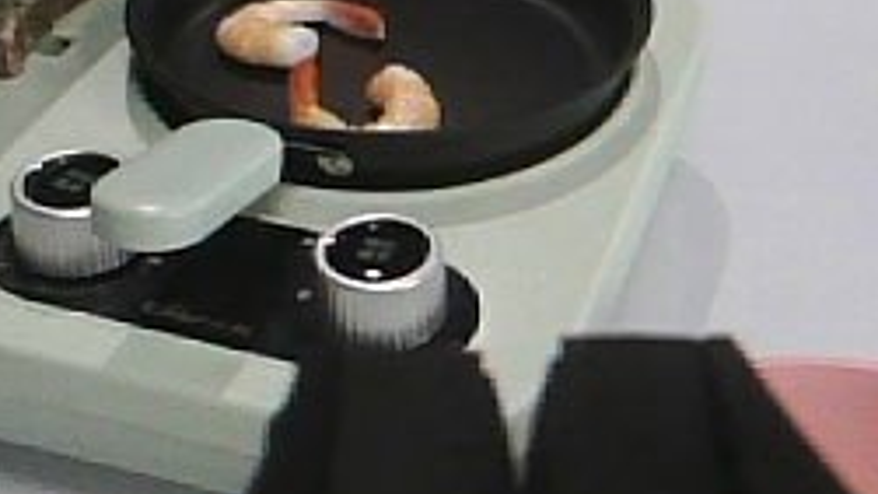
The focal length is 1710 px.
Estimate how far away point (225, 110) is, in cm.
47.6
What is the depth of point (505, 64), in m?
0.54
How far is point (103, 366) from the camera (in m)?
0.41
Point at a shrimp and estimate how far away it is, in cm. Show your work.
Location: (267, 33)
Edges: (215, 33), (383, 33)
Span in the image = 383 - 215 = 168 px
True span ≈ 5.4 cm
Depth = focal length * true span / span in the image = 1710 * 5.4 / 168 = 55.0 cm
